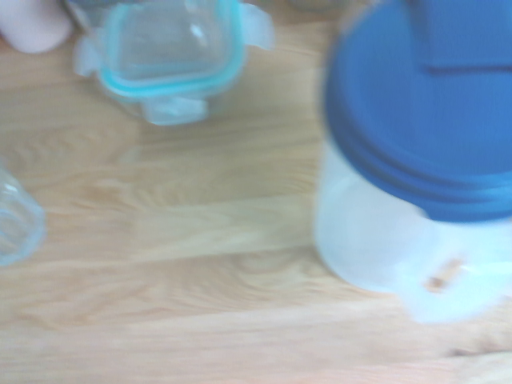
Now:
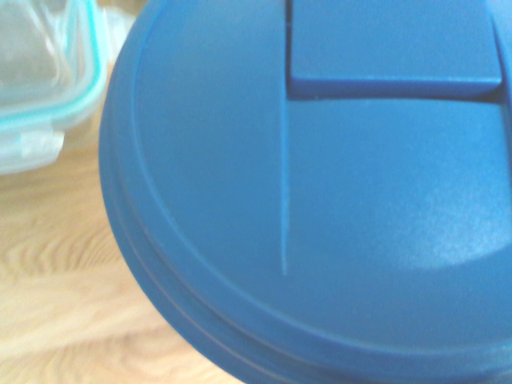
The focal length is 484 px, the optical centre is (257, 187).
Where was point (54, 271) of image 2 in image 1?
[186, 204]
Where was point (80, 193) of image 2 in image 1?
[208, 148]
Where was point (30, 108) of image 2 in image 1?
[185, 78]
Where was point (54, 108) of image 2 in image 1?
[202, 79]
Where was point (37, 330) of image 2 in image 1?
[172, 243]
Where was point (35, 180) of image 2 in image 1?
[176, 136]
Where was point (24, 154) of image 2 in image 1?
[175, 112]
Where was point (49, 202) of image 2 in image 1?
[185, 153]
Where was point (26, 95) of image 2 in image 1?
[181, 69]
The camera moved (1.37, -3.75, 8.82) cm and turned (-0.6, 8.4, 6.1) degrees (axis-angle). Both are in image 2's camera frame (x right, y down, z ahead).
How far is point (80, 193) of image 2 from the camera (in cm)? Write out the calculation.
Match in image 1: (208, 148)
Lens distortion: small
Without the rotation = (208, 148) rotated by (0.6, -8.4, -6.1) degrees = (130, 151)
Disparity in x = 130 - 80 = 50 px
Pixels from centre = 130 - 257 = -127 px
Depth = (focal length × move right - pixels from centre × move ahead) / disparity = (484 × 1.37 - (-127) × 8.82) / 50 = (663.08 - (-1120.14)) / 50 = 1783.22 / 50 = 35.7 cm
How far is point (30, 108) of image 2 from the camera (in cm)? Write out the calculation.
Match in image 1: (185, 78)
Lens distortion: small
Without the rotation = (185, 78) rotated by (0.6, -8.4, -6.1) degrees = (98, 81)
Disparity in x = 98 - 30 = 68 px
Pixels from centre = 98 - 257 = -159 px
Depth = (focal length × move right - pixels from centre × move ahead) / disparity = (484 × 1.37 - (-159) × 8.82) / 68 = (663.08 - (-1402.38)) / 68 = 2065.46 / 68 = 30.4 cm
